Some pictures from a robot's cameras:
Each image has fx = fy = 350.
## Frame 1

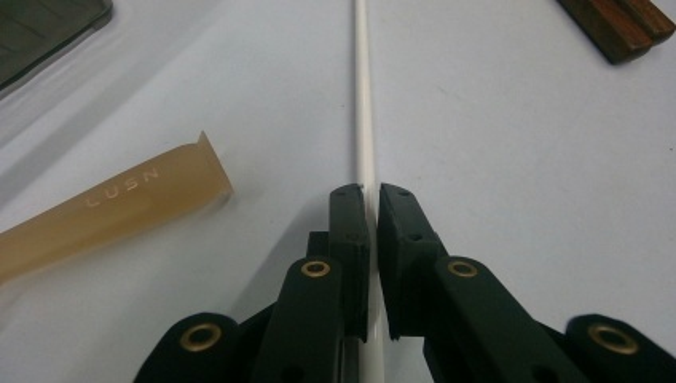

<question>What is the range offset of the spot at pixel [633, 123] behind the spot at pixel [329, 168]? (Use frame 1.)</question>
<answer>2.3cm</answer>
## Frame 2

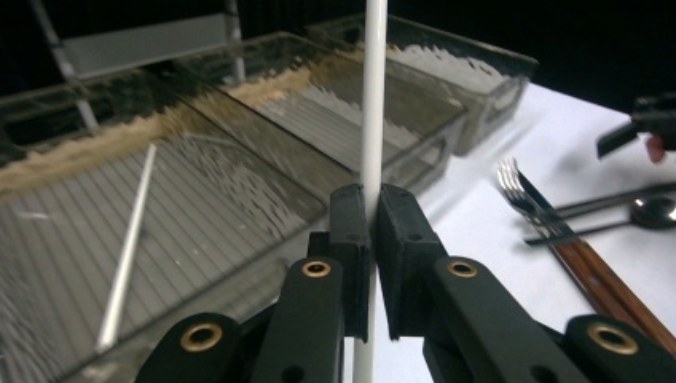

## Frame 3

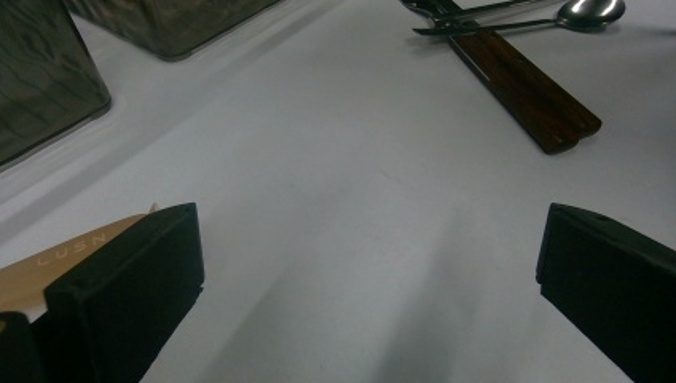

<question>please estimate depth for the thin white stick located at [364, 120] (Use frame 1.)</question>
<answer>12.9cm</answer>
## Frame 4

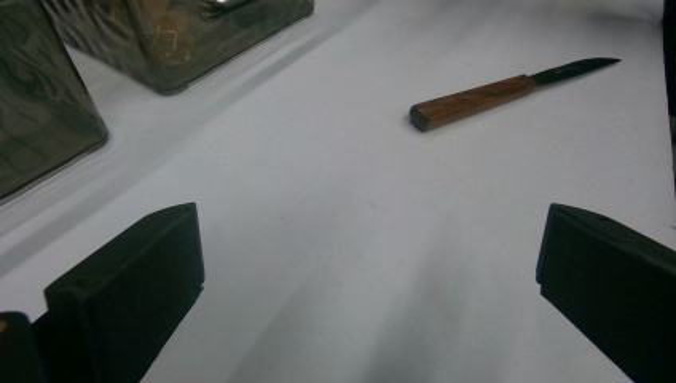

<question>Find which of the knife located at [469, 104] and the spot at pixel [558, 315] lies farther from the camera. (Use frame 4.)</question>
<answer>the knife located at [469, 104]</answer>
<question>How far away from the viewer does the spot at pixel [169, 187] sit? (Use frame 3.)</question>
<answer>14.2cm</answer>
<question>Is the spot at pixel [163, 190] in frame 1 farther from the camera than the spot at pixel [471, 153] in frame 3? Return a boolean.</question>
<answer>false</answer>
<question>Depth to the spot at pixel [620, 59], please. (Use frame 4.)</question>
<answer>27.6cm</answer>
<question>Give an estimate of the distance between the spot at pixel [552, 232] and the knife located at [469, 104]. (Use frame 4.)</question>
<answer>14.7cm</answer>
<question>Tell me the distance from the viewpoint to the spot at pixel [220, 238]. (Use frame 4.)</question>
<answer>14.3cm</answer>
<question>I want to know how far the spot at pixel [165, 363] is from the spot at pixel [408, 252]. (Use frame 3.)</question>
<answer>8.9cm</answer>
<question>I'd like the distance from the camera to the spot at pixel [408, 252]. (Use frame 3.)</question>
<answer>13.3cm</answer>
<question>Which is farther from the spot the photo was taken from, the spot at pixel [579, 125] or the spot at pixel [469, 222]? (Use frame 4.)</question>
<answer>the spot at pixel [579, 125]</answer>
